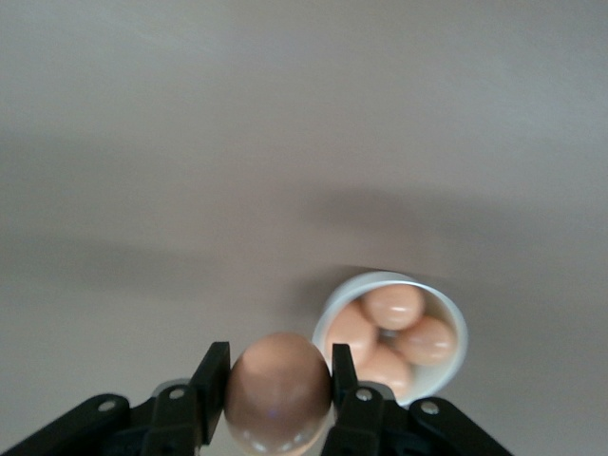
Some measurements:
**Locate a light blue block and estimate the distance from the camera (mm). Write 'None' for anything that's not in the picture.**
None

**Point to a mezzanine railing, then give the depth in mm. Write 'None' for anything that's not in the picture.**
None

**Give the pixel coordinates of the round white bowl. Write 'None' for anything that's not in the picture.**
(454, 318)

**Checking: how far is the orange-brown egg at pixel (276, 391) from my camera right now? Roughly is fine. Write 'None' for anything that's not in the picture.**
135 millimetres

